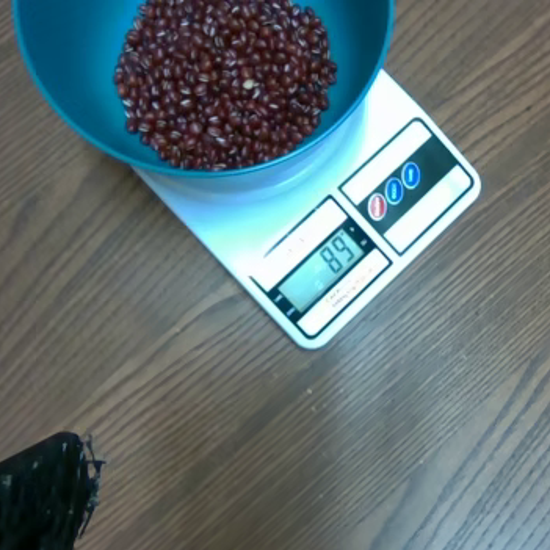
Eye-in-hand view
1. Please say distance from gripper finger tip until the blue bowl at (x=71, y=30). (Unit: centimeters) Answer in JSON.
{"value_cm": 26}
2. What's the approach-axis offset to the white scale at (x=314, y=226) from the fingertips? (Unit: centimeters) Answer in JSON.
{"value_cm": 21}
